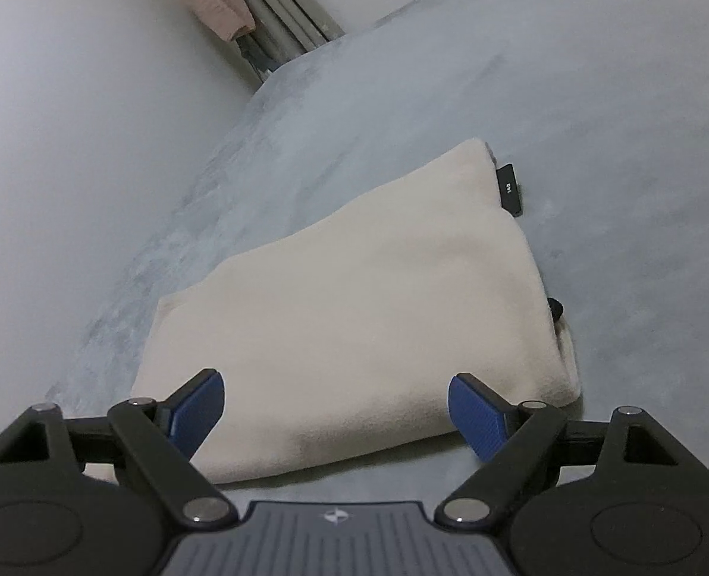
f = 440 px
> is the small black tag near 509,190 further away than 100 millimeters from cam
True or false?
true
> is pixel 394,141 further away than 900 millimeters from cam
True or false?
false
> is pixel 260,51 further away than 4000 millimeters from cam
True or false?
false
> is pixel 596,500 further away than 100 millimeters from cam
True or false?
false
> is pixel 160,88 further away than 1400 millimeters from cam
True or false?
true
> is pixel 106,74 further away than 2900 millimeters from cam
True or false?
false
